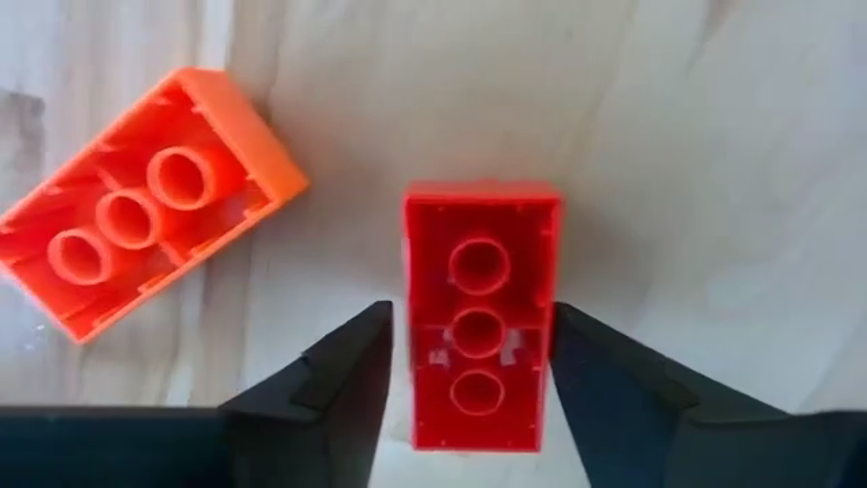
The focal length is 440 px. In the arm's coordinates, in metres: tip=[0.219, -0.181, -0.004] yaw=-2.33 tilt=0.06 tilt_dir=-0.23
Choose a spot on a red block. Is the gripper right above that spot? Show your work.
Red block: at (481, 312)
Going straight down, the gripper lands at: (477, 324)
Error right in the image ≈ 0.000 m
Error up in the image ≈ 0.010 m
Image right, in the arm's axes = (cos(yaw), sin(yaw)) = (cos(-2.33), sin(-2.33)) = (-0.688, -0.725)
Image up, in the arm's axes = (-sin(yaw), cos(yaw)) = (0.725, -0.688)
Move = error right × image right + error up × image up = 0.000 × (-0.688, -0.725) + 0.010 × (0.725, -0.688) = (0.007, -0.007) m
Target = tip + move = (0.219, -0.181) + (0.007, -0.007) = (0.226, -0.188) m
Length of the move = √(0.007² + (-0.007)²) = 0.010 m
Lined up (within 0.02 m)? 0.010 < 0.02, so yes
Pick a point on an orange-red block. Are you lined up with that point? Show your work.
Orange-red block: at (142, 204)
Going straight down, the gripper lands at: (477, 324)
Error right in the image ≈ -0.072 m
Error up in the image ≈ 0.032 m
Image right, in the arm's axes = (cos(yaw), sin(yaw)) = (cos(-2.33), sin(-2.33)) = (-0.688, -0.725)
Image up, in the arm's axes = (-sin(yaw), cos(yaw)) = (0.725, -0.688)
Move = error right × image right + error up × image up = -0.072 × (-0.688, -0.725) + 0.032 × (0.725, -0.688) = (0.073, 0.030) m
Target = tip + move = (0.219, -0.181) + (0.073, 0.030) = (0.292, -0.151) m
Length of the move = √(0.073² + 0.030²) = 0.079 m
Lined up (within 0.02 m)? 0.079 ≥ 0.02, so no
